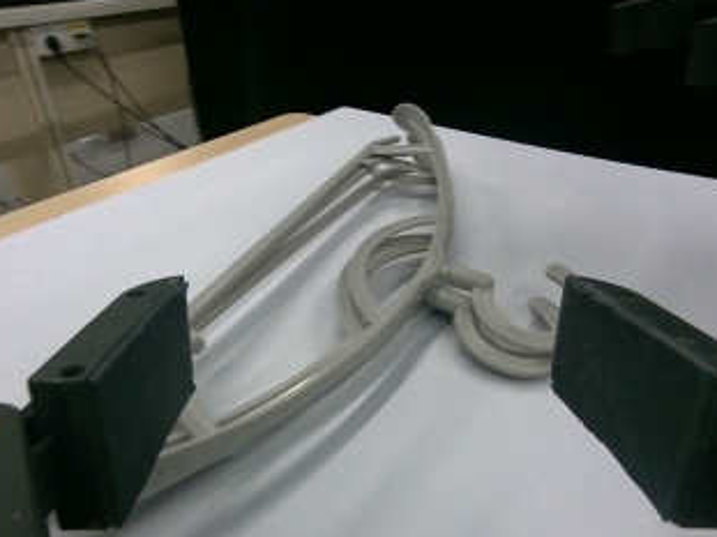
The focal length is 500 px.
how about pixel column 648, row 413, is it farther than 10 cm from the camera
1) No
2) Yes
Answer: 1
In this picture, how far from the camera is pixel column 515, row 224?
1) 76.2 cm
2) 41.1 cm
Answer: 2
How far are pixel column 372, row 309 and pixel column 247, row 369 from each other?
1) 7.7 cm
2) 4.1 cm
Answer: 1
